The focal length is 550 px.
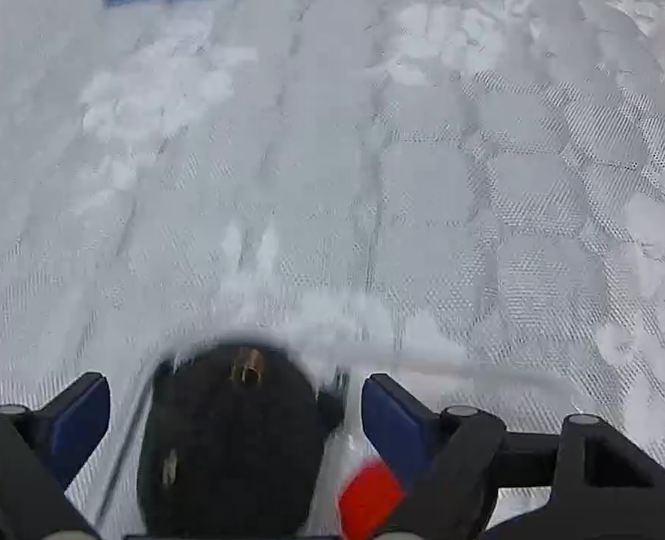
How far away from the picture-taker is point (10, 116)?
1.276 feet

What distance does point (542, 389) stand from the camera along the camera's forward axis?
0.895ft

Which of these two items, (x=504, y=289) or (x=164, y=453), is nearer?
(x=164, y=453)

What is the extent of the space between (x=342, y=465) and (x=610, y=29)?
0.517 metres

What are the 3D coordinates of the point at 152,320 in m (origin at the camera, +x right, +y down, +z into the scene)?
(-0.095, 0.027, 0.287)

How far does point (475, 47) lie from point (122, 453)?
42.3cm

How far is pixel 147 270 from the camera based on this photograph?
306mm

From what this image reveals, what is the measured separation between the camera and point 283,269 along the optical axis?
0.312 metres

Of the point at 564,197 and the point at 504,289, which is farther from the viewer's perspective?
the point at 564,197

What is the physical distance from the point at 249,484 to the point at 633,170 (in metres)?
0.352

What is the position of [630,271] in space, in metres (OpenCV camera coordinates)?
(0.190, 0.002, 0.319)

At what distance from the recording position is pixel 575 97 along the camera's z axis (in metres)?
0.423

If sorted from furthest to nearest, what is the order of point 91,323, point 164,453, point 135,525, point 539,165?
point 539,165, point 91,323, point 135,525, point 164,453

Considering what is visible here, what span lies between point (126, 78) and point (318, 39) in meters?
0.167

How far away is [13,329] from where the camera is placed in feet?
0.908

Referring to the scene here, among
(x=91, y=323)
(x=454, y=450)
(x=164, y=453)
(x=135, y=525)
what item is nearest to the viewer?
(x=454, y=450)

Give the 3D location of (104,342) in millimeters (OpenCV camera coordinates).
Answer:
(-119, 39, 277)

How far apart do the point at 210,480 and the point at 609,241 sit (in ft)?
0.930

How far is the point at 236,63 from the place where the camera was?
430 millimetres

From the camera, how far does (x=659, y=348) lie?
0.944 feet

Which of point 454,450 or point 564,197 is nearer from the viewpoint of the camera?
point 454,450

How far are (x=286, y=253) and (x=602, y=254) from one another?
19.9cm

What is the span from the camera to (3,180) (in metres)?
0.346
